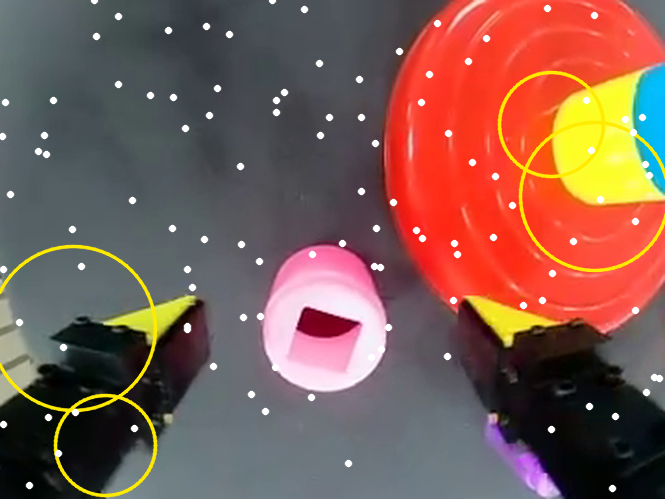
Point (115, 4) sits 141mm from the camera.
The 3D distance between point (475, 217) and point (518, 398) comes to 77mm.
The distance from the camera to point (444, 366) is 165mm.
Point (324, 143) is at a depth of 151mm.
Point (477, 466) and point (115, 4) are 297mm apart.
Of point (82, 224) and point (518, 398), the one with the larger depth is point (82, 224).
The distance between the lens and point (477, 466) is 175mm.
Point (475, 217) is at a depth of 133mm.
